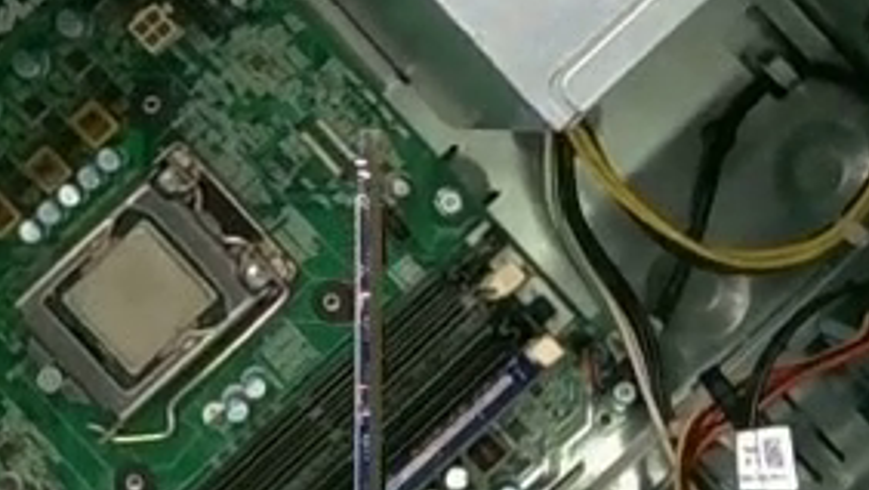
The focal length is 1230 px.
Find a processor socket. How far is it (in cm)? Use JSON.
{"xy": [174, 278], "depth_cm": 33.8}
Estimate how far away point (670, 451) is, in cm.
32.6
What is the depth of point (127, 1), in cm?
34.6
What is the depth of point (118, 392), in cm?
33.8
